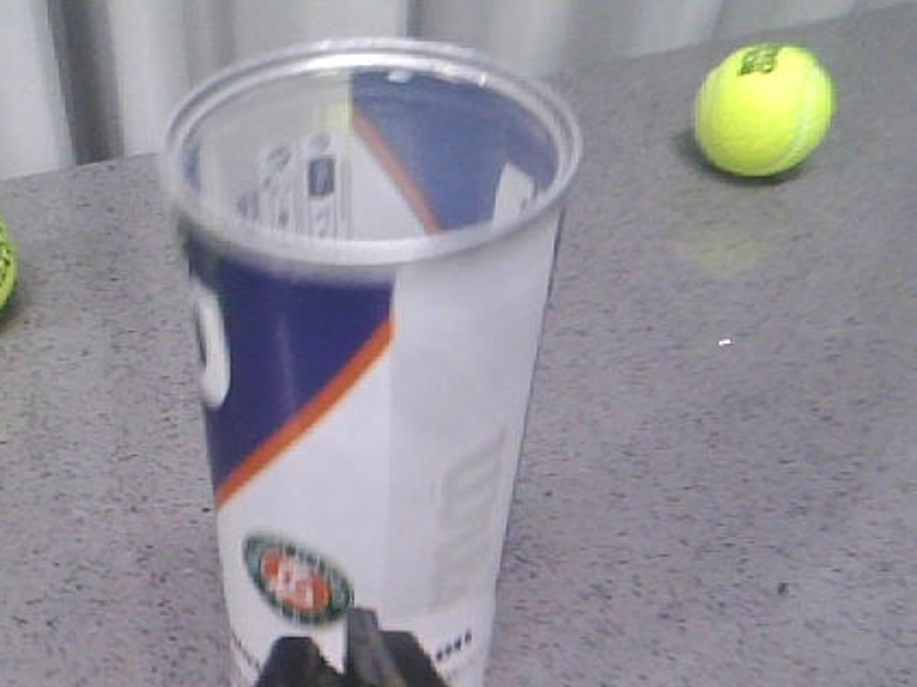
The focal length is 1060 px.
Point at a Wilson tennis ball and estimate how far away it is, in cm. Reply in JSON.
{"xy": [763, 107], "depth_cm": 54.9}
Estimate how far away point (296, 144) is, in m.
0.230
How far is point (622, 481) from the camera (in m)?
0.418
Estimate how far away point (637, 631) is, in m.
0.367
